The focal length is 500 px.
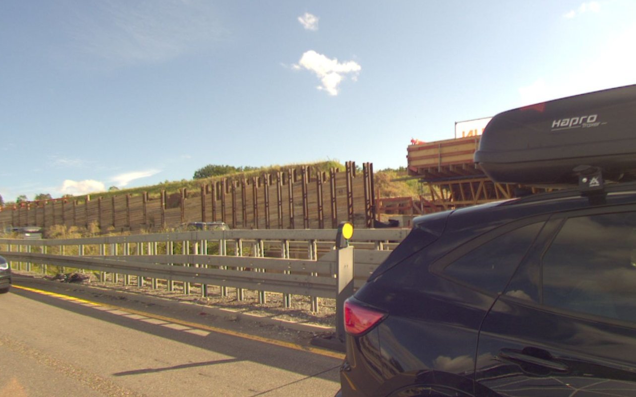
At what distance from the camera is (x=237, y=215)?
3534 centimetres

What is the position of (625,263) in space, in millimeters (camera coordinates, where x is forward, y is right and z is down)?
(2362, 1507, 311)

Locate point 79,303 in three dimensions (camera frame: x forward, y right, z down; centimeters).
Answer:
(1003, -473, 204)

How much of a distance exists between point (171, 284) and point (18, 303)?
2962mm

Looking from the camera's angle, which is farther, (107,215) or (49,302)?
(107,215)

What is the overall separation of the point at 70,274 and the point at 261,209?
762 inches

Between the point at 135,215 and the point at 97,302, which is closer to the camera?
the point at 97,302

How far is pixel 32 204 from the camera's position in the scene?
64.6 metres

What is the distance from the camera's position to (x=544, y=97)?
88.2 inches

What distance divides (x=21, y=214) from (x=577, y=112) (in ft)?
248

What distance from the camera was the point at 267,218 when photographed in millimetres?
33170

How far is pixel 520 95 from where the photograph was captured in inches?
92.8

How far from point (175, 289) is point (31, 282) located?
5.61 meters

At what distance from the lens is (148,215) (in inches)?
1718

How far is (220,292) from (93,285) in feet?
14.0

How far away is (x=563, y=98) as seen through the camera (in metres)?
2.16

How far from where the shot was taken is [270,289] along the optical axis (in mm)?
8007

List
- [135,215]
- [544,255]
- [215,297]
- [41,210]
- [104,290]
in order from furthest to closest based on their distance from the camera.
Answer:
[41,210] > [135,215] > [104,290] > [215,297] > [544,255]

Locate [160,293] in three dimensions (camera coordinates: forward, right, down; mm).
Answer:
(10703, -3354, 1985)

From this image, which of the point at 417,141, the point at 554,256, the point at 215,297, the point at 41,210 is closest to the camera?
the point at 554,256

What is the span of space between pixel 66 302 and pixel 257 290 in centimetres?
471

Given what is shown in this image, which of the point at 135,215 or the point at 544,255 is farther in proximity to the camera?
the point at 135,215

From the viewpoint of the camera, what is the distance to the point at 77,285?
42.6 ft
